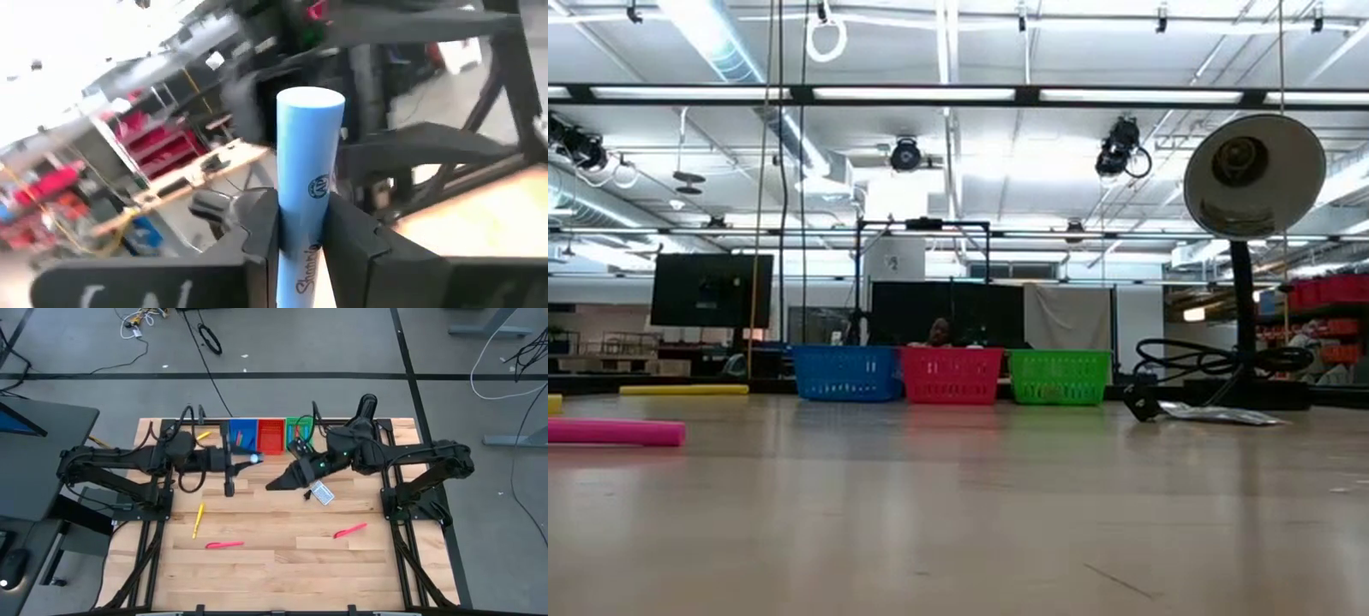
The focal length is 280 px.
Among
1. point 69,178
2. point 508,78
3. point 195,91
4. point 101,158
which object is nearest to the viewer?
point 508,78

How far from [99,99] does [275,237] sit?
5093mm

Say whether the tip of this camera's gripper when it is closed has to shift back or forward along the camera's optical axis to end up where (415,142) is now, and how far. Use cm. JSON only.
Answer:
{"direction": "forward", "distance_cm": 3.4}

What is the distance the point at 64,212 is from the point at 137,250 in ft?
2.694

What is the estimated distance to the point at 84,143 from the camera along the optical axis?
4.135 metres

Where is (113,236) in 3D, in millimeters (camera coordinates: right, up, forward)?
(-1544, -758, 2605)

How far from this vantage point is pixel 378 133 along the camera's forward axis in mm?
174

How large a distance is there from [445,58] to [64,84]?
4.967 meters

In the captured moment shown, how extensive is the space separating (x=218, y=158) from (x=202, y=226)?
4.846ft

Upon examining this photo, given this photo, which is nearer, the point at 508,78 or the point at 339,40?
the point at 339,40

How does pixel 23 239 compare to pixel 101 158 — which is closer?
pixel 23 239

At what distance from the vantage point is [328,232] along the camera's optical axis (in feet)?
0.284

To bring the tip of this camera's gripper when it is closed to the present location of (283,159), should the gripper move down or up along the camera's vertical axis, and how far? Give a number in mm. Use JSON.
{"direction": "up", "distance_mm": 18}

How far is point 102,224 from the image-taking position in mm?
2448

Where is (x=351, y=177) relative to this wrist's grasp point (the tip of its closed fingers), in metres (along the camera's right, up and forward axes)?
(0.036, 0.006, 0.061)

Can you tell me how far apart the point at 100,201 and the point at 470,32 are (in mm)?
2787

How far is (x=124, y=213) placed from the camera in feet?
7.835

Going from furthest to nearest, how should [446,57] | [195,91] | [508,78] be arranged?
[195,91] > [446,57] > [508,78]

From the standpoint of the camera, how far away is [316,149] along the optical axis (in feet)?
0.241

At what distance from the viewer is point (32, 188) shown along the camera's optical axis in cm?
235.0

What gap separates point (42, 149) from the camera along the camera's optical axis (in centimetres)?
371.5

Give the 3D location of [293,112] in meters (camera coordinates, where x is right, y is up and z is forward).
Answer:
(0.004, 0.011, 0.070)

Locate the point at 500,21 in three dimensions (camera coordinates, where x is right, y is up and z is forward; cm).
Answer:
(8.2, 5.0, 10.0)

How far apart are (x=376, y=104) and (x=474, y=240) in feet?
1.607

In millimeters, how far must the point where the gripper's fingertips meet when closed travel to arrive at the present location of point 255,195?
365

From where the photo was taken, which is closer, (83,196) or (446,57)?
(83,196)

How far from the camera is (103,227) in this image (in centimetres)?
240.0
